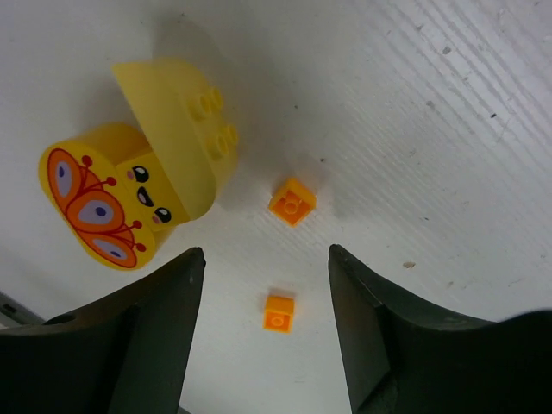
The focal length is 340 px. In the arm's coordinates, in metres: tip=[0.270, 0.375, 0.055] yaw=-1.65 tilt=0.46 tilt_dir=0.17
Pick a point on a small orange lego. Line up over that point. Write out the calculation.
Small orange lego: pixel (291, 203)
Spot straight below the gripper: (273, 226)
Gap right in the picture ≈ 0.011 m
Gap up in the picture ≈ 0.018 m
Picture right, in the arm's axes = (cos(yaw), sin(yaw)) = (cos(-1.65), sin(-1.65)) = (-0.079, -0.997)
Picture up, in the arm's axes = (-sin(yaw), cos(yaw)) = (0.997, -0.079)
Move = gap right * picture right + gap up * picture up = 0.011 * (-0.079, -0.997) + 0.018 * (0.997, -0.079) = (0.017, -0.012) m
Target = tip + move = (0.270, 0.375) + (0.017, -0.012) = (0.287, 0.363) m
Distance to move = sqrt(0.017^2 + (-0.012)^2) = 0.021 m
Lined up already (within 0.02 m)? 0.021 >= 0.02, so no
